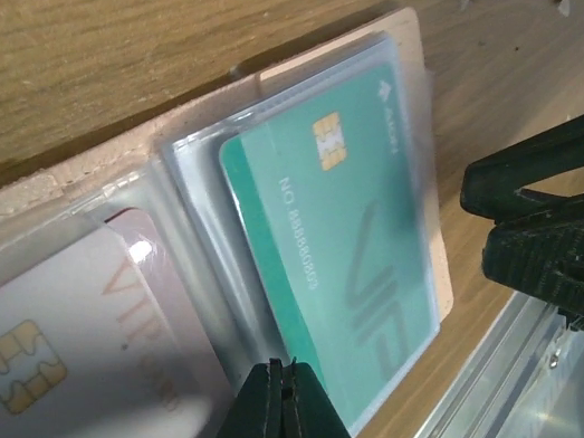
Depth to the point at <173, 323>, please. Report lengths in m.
The distance between the lens and the point at <173, 323> is 0.077 m.
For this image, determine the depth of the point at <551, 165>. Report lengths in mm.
The range from the camera to the point at <551, 165> is 117 mm.
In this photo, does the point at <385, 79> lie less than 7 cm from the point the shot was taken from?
no
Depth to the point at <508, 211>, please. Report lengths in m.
From where the picture was taken, the point at <508, 211> is about 0.126 m away.
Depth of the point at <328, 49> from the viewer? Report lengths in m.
From the viewpoint of this photo, the point at <328, 49> is 0.102 m away.
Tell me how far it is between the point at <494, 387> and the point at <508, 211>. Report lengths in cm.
The estimated distance from the point at <508, 211> to the point at <494, 387> is 13.6 cm.
